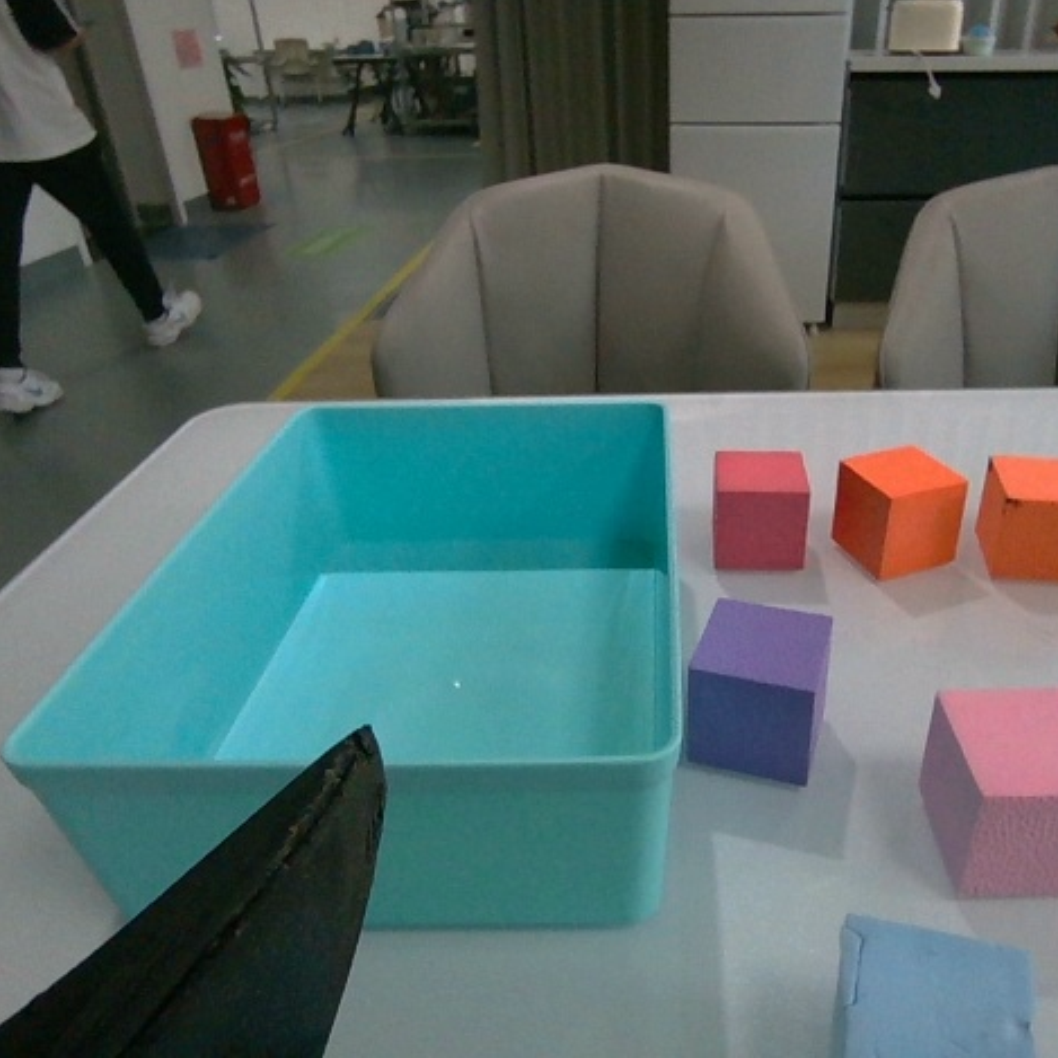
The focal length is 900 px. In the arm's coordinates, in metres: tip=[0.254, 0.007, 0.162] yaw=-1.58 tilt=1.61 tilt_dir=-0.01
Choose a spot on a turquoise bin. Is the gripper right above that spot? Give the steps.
Turquoise bin: at (513, 842)
Going straight down, the gripper lands: below the picture
Offset right in the picture ≈ -0.049 m
Offset up in the picture ≈ 0.155 m
Picture right, in the arm's axes = (cos(yaw), sin(yaw)) = (cos(-1.58), sin(-1.58)) = (-0.009, -1.000)
Picture up, in the arm's axes = (-sin(yaw), cos(yaw)) = (1.000, -0.009)
Move = offset right * picture right + offset up * picture up = -0.049 * (-0.009, -1.000) + 0.155 * (1.000, -0.009) = (0.155, 0.048) m
New position = tip + move = (0.254, 0.007) + (0.155, 0.048) = (0.409, 0.055) m
Length of the move = sqrt(0.155^2 + 0.048^2) = 0.162 m
Lined up (within 0.02 m)? 0.162 >= 0.02, so no
